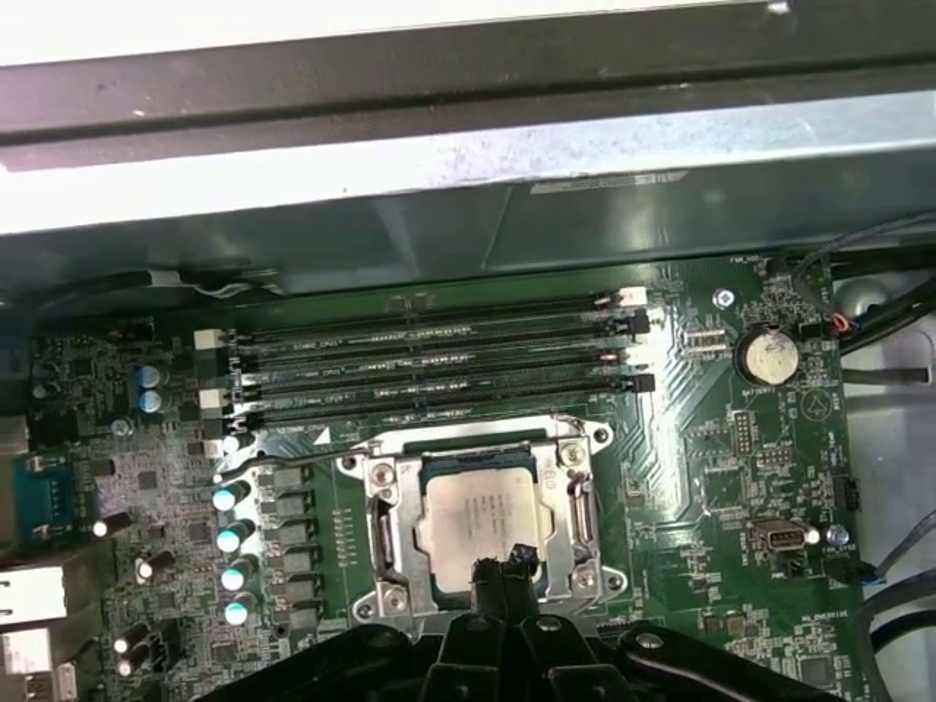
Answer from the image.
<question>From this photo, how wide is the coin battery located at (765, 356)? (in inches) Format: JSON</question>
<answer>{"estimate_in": 0.9}</answer>
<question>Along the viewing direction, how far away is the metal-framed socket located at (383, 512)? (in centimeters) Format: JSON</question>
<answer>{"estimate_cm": 21.3}</answer>
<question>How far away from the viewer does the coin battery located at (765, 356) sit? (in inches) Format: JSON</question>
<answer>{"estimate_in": 8.5}</answer>
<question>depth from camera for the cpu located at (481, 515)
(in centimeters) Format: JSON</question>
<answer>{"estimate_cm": 21.0}</answer>
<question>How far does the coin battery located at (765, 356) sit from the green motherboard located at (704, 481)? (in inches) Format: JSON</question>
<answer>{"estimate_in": 2.1}</answer>
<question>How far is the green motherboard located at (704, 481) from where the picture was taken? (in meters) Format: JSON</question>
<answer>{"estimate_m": 0.221}</answer>
